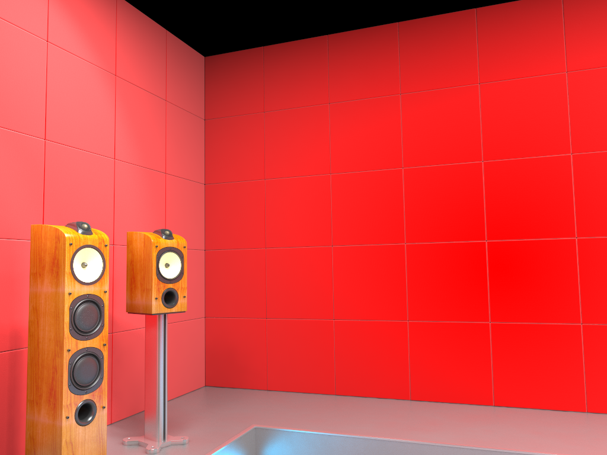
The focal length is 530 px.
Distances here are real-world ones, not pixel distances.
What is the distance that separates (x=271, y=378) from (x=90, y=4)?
2607 mm

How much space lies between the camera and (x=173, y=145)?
3.63m

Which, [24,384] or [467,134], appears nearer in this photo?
[24,384]

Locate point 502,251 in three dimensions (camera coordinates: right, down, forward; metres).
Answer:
(1.22, 0.15, 3.22)

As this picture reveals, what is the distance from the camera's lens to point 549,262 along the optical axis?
123 inches

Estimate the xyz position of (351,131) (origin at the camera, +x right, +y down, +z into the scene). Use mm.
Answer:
(328, -662, 3611)

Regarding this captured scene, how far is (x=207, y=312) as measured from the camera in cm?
391

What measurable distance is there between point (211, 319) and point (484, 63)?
2.57m

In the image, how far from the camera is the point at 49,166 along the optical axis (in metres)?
2.61

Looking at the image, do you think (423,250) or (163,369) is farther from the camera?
(423,250)

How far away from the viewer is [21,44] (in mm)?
2480

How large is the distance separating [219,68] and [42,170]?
1841mm

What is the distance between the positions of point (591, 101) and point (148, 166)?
8.93 ft

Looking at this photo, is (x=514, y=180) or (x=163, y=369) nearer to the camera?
(x=163, y=369)

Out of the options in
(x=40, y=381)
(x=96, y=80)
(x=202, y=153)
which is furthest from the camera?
(x=202, y=153)

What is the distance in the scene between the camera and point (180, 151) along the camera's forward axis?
370cm

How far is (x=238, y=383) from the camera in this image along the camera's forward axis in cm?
377

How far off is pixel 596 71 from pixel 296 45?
6.39ft

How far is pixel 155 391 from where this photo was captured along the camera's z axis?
256cm

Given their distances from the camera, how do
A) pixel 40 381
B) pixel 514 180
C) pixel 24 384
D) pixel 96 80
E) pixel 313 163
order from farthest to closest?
1. pixel 313 163
2. pixel 514 180
3. pixel 96 80
4. pixel 24 384
5. pixel 40 381

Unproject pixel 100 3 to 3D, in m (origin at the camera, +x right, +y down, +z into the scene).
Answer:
(-1.16, -1.28, 3.00)

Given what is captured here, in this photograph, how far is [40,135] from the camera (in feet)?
8.40

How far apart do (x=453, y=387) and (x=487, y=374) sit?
0.74ft
